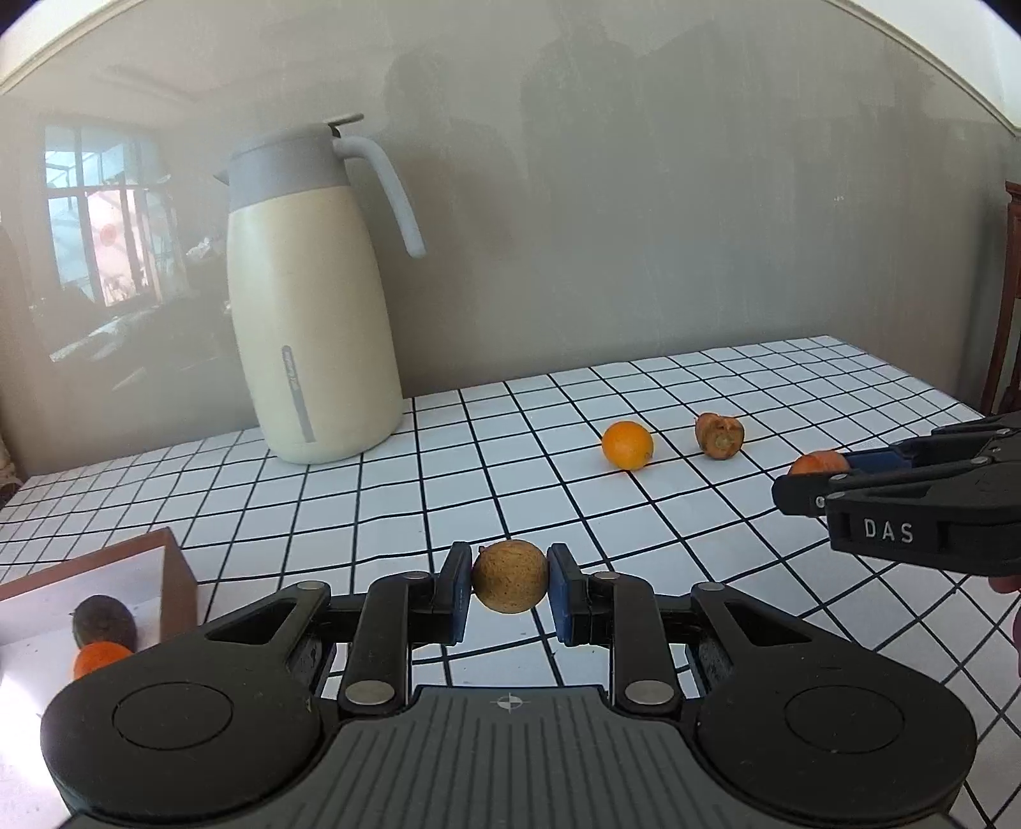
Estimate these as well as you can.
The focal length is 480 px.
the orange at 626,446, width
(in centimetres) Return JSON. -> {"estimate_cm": 3.6}
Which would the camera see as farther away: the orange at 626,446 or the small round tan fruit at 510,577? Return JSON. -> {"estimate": "orange"}
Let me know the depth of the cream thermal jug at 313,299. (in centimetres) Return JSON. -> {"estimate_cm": 31.5}
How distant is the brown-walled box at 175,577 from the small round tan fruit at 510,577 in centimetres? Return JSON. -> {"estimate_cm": 20.6}
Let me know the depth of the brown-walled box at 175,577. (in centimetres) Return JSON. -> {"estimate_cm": 20.9}
